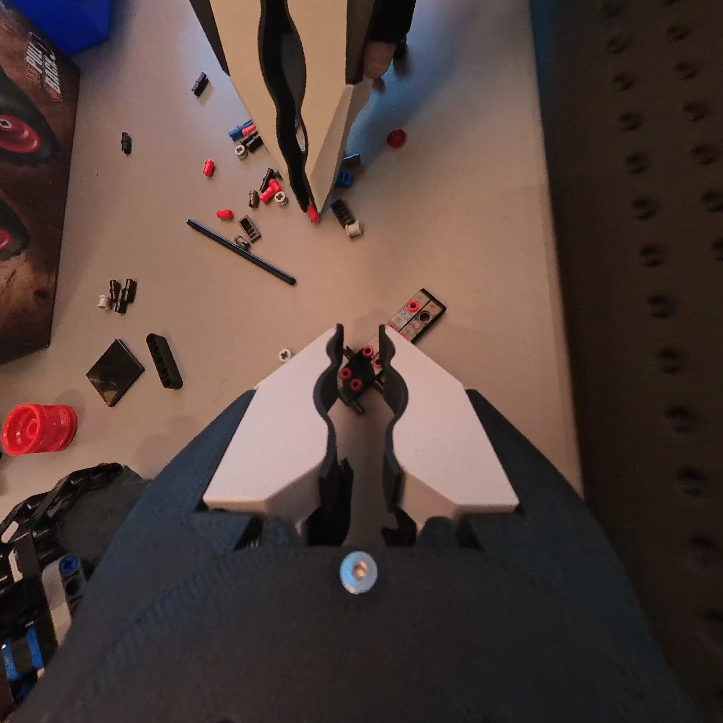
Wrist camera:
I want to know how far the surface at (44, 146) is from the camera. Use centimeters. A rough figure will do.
Depth: 23 cm.
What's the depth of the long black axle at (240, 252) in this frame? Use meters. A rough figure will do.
Roughly 0.19 m.
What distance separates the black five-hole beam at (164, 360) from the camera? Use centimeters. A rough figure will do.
Approximately 18 cm.
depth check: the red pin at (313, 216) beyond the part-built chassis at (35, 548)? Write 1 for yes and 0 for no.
1
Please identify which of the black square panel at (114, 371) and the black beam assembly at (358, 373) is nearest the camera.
The black beam assembly is in front.
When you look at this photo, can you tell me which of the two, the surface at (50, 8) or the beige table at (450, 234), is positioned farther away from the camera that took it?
That's the surface at (50, 8).
